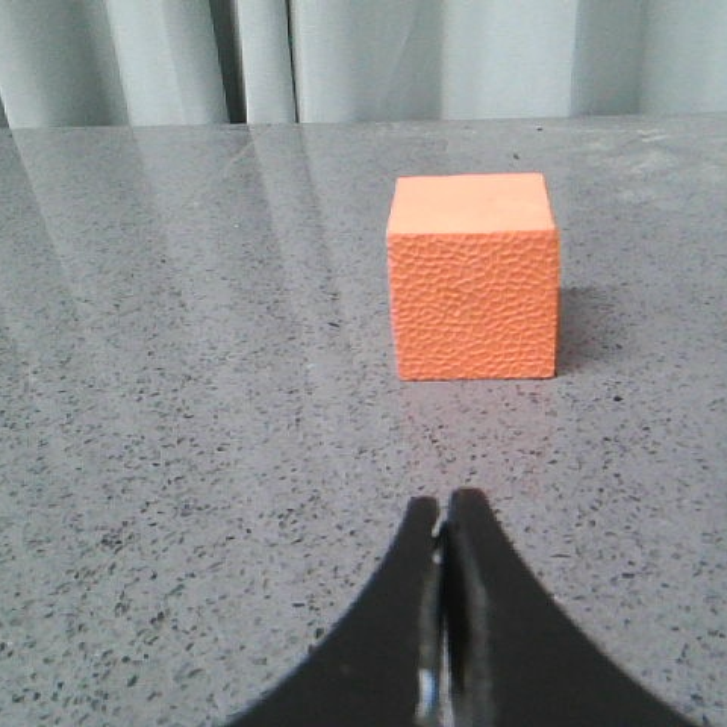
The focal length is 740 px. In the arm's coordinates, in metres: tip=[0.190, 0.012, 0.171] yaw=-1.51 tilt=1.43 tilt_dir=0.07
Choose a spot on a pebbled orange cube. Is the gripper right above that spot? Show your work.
Pebbled orange cube: at (473, 296)
Spot straight below the gripper: below the image
Gap right in the image ≈ 0.004 m
Gap up in the image ≈ 0.151 m
Image right, in the arm's axes = (cos(yaw), sin(yaw)) = (cos(-1.51), sin(-1.51)) = (0.061, -0.998)
Image up, in the arm's axes = (-sin(yaw), cos(yaw)) = (0.998, 0.061)
Move = gap right × image right + gap up × image up = 0.004 × (0.061, -0.998) + 0.151 × (0.998, 0.061) = (0.151, 0.005) m
Goal = tip + move = (0.190, 0.012) + (0.151, 0.005) = (0.341, 0.017) m
Length of the move = √(0.151² + 0.005²) = 0.151 m
Lined up (within 0.02 m)? 0.151 ≥ 0.02, so no
